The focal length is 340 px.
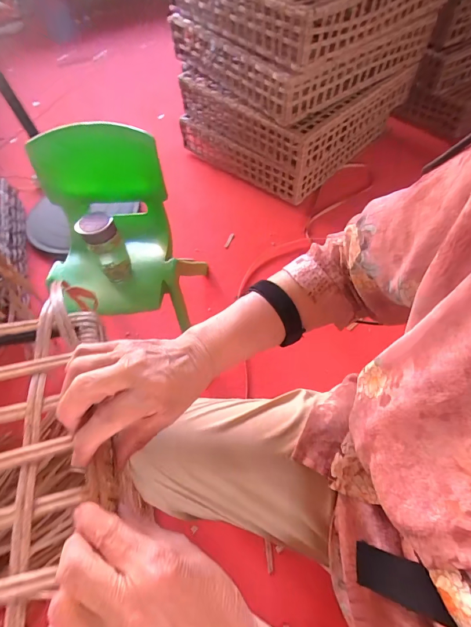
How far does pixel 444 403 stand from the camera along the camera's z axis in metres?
0.22

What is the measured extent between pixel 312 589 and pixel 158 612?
704 millimetres

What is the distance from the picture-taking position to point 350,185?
5.291ft

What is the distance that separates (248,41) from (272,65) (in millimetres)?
177

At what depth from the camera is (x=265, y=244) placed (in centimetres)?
130.2

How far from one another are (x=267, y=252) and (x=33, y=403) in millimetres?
1056

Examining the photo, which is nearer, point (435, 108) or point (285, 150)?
point (285, 150)

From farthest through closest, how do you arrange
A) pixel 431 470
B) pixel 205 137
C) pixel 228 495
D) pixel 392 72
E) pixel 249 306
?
pixel 205 137, pixel 392 72, pixel 228 495, pixel 249 306, pixel 431 470

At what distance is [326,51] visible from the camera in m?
1.09

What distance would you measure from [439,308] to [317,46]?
116.4 cm

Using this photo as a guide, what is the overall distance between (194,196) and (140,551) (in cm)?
134.2

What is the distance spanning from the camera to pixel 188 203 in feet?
4.53

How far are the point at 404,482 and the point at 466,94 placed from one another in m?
2.13

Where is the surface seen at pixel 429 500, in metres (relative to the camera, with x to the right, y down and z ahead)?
(0.127, 0.123, 0.225)

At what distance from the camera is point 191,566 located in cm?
22.2

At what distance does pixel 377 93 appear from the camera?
139.3cm

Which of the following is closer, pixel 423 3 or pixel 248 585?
pixel 248 585

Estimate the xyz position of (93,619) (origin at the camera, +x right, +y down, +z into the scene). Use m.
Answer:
(-0.081, 0.175, 0.196)

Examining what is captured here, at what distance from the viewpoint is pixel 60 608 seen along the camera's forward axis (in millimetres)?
202

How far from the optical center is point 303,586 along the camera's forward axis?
0.73 meters

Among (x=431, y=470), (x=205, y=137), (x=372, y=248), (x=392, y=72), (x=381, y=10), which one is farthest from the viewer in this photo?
(x=205, y=137)

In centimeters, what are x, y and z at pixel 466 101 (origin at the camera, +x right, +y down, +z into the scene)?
(115.1, -105.8, 170.6)
